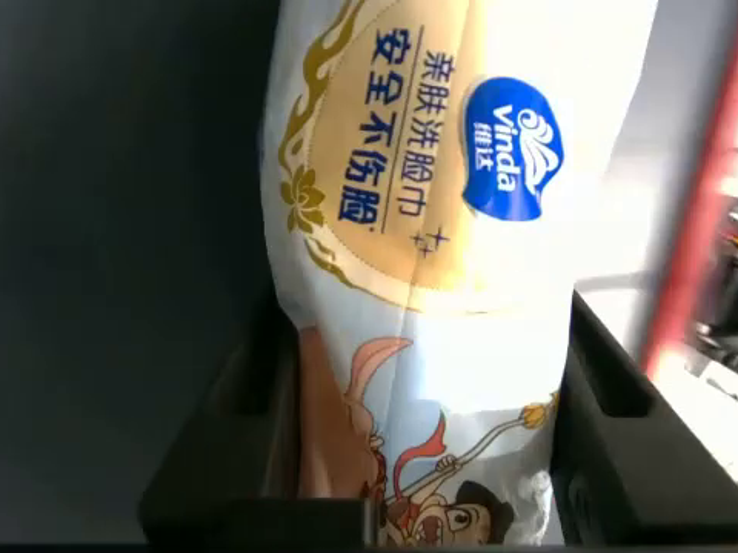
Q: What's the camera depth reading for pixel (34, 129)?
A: About 0.213 metres.
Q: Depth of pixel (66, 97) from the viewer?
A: About 0.211 metres.
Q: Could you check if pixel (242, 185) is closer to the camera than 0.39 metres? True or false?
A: True.
